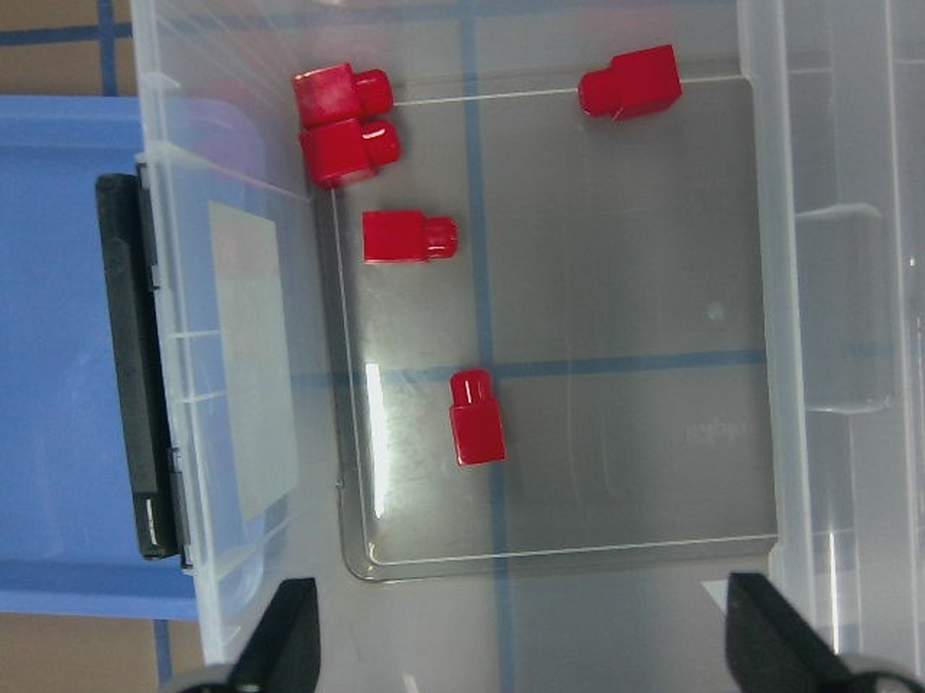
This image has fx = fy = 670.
Operator: relative position of the red block at (640, 83) wrt fingertips in gripper coords
Robot: Head 90 mm right, 188 mm up and 265 mm forward.
